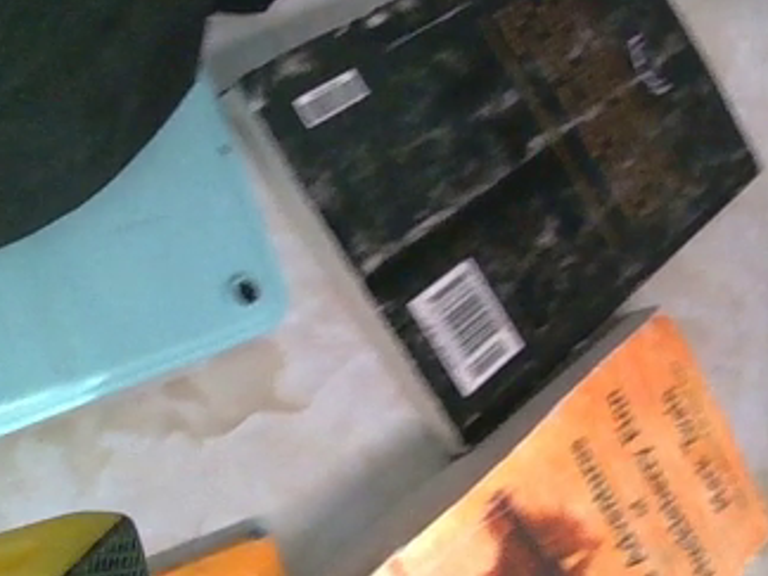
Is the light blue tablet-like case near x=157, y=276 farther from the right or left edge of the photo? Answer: Right
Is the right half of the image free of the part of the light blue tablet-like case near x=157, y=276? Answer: Yes
